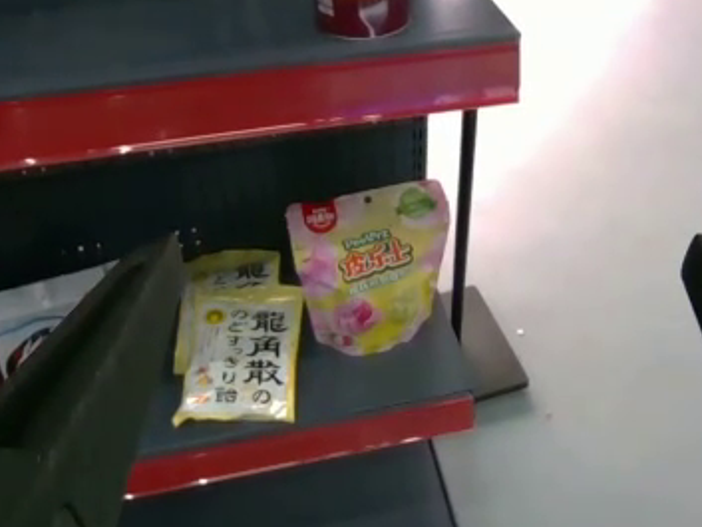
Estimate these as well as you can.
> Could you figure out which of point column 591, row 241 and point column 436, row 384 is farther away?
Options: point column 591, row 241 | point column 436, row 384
point column 591, row 241
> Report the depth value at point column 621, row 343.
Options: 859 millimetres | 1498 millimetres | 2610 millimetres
1498 millimetres
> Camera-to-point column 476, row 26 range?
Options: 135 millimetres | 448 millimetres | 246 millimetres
448 millimetres
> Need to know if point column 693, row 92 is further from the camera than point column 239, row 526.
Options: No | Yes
Yes
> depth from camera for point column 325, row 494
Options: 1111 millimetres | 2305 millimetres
1111 millimetres
